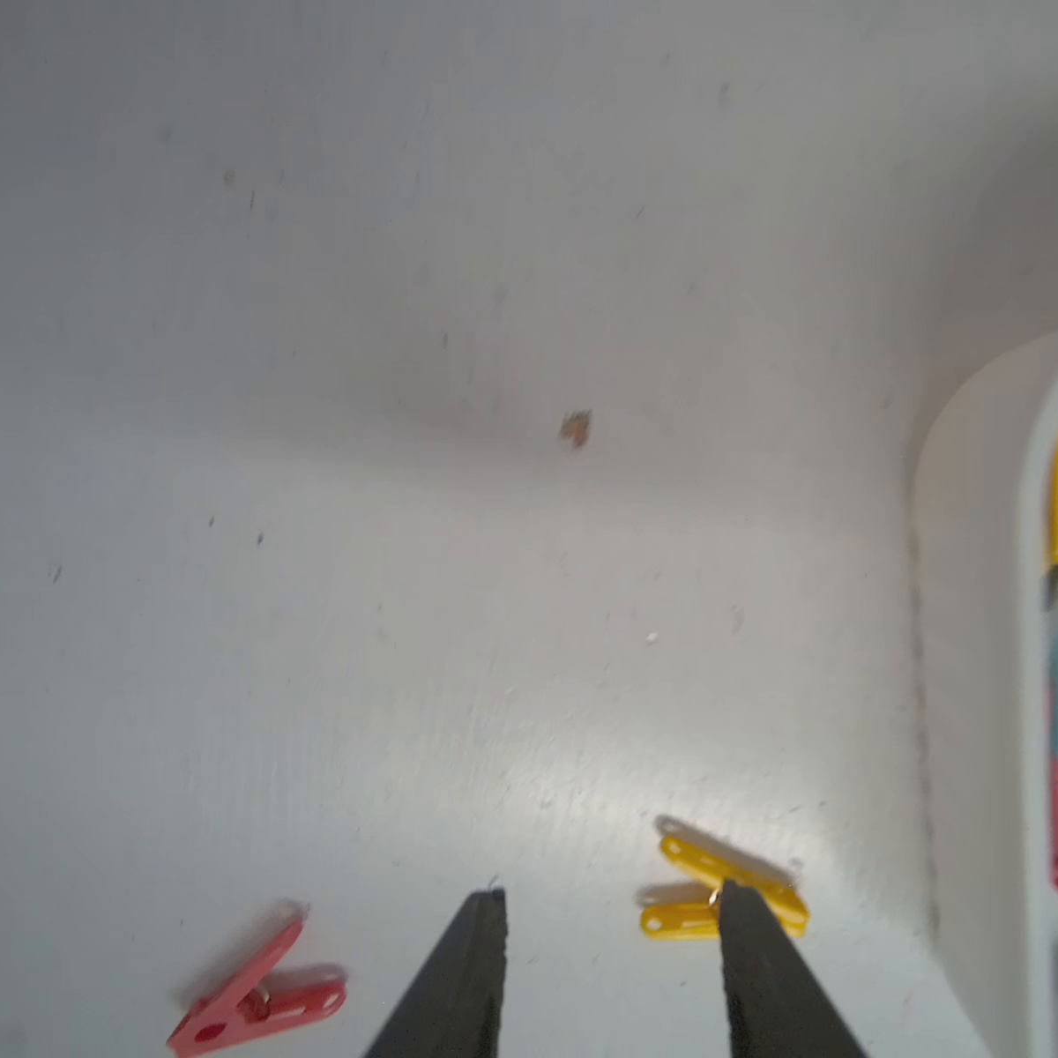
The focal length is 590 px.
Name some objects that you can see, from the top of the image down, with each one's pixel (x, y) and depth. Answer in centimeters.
- yellow clothespin: [692, 920]; 20.5 cm
- red clothespin: [242, 1011]; 20.6 cm

